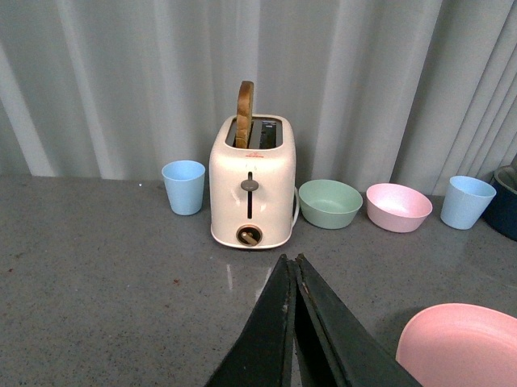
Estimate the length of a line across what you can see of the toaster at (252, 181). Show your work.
Physical span ≈ 12.3 cm
Edges: (209, 183), (294, 180)
Span in pixels = sqrt((294 - 209)^2 + (183 - 180)^2) = 85 px
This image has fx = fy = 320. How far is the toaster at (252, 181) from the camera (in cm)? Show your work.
Distance = focal length * physical span / span in pixels = 320 * 12.3 / 85 = 46.3 cm
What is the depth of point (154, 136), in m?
0.672
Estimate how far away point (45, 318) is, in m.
0.402
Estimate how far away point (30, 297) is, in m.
0.430
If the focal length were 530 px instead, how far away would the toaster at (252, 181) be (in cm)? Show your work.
Distance = focal length * physical span / span in pixels = 530 * 12.3 / 85 = 76.7 cm
